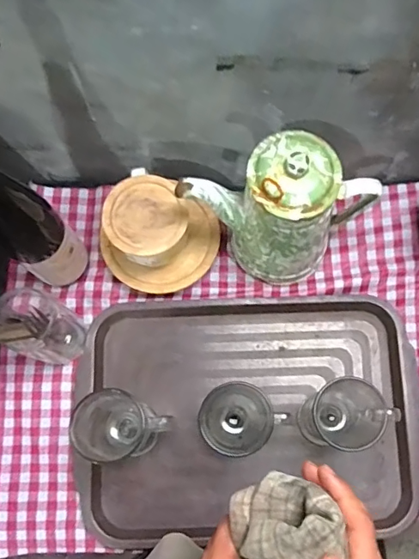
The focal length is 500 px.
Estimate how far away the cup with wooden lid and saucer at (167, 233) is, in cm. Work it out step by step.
Opposite edges: (157, 175), (157, 295)
Physical size ≈ 14.8 cm
Apparent size = 295 - 175 = 120 px
Distance = focal length · physical size / apparent size = 500 · 14.8 / 120 = 61.7 cm
